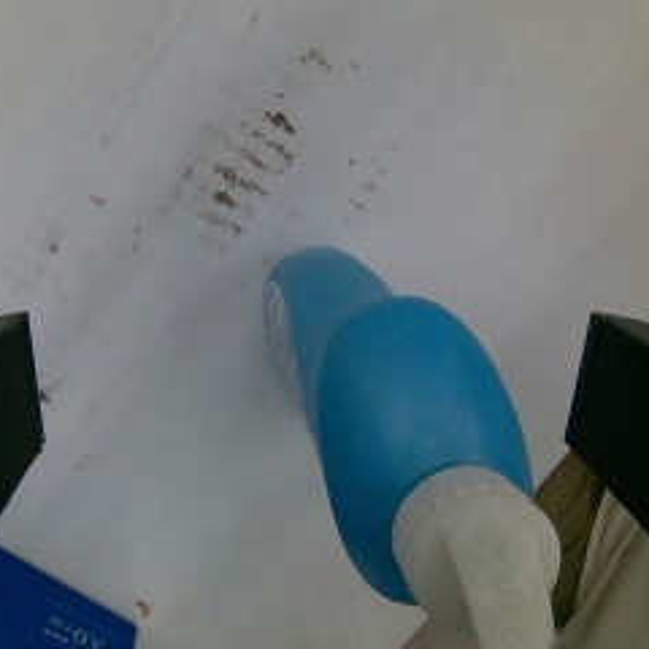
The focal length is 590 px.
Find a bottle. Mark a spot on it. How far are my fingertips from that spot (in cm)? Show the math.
Where the fingertips would meet: at (301, 363), depth: about 11.4 cm
Bottle: at (388, 374), depth: about 14.3 cm
Forward = object depth - fingertip depth = 14.3 - 11.4 = 2.9 cm
Right of the fingertips: about 2.4 cm
Down from the fingertips: about 0.5 cm
Distance = sqrt(forward^2 + right^2 + down^2) = sqrt(2.9^2 + 2.4^2 + 0.5^2) = 3.8 cm
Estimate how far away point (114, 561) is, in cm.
32.3
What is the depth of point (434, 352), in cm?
14.4
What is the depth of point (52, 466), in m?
0.308
